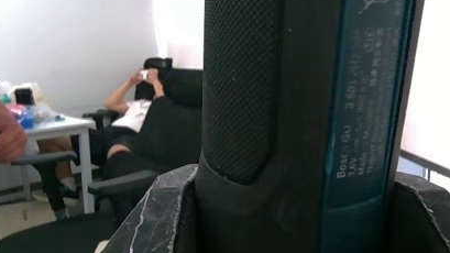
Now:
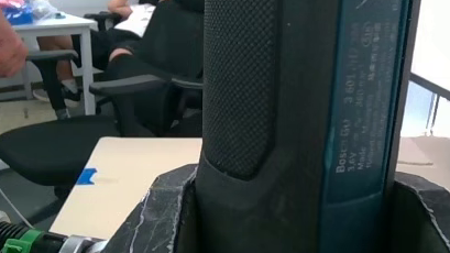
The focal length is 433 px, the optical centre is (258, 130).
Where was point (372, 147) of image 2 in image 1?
on the gripper
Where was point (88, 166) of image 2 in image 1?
out of view
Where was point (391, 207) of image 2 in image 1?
on the gripper
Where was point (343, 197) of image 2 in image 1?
on the gripper
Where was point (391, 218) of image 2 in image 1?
on the gripper
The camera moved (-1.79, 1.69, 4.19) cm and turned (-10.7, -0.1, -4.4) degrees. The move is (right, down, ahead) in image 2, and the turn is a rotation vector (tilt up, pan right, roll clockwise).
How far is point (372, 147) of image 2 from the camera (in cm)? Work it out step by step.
In image 1: it moves with the camera, so can't triangulate
Depth ≈ 6.8 cm
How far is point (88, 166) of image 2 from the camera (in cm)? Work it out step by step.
In image 1: out of view, so can't triangulate
Depth ≈ 55.6 cm
